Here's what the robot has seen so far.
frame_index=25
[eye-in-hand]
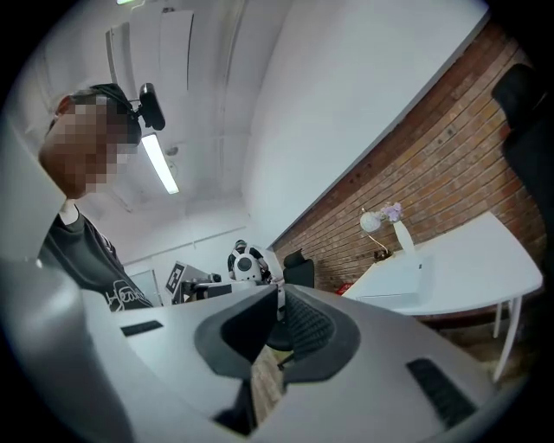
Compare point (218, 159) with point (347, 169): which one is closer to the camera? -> point (347, 169)
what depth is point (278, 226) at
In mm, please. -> 2036
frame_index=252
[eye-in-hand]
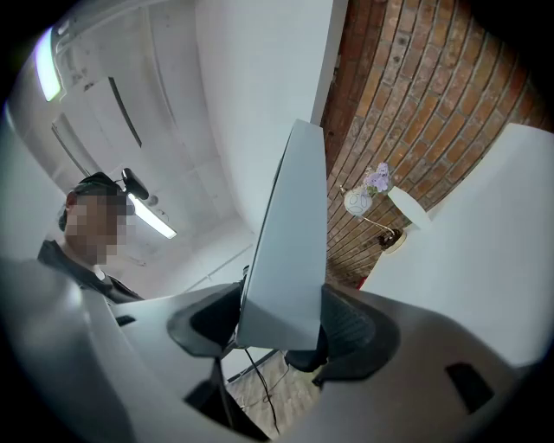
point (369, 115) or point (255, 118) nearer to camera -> point (369, 115)
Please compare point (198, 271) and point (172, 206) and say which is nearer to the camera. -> point (172, 206)
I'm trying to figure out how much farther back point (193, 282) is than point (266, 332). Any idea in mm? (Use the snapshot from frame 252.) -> 2591
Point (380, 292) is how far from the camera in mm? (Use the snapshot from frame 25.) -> 469
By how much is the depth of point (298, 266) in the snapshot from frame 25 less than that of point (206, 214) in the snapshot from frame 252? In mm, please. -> 1450
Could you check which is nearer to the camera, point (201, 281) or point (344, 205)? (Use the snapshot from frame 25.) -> point (201, 281)
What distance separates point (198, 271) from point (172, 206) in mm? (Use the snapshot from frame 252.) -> 1649
